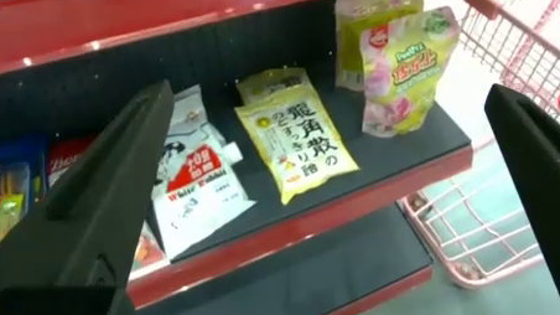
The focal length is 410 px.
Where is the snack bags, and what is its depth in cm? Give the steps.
Pixel: (296, 133)
Edge pixels: (260, 157), (330, 121)
Apparent size = √((330 - 260)² + (157 - 121)²) = 79 px
Physical size ≈ 13.0 cm
Distance = focal length · physical size / apparent size = 410 · 13.0 / 79 = 67.5 cm
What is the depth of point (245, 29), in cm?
68.7
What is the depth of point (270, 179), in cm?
62.8
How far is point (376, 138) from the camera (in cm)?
69.0
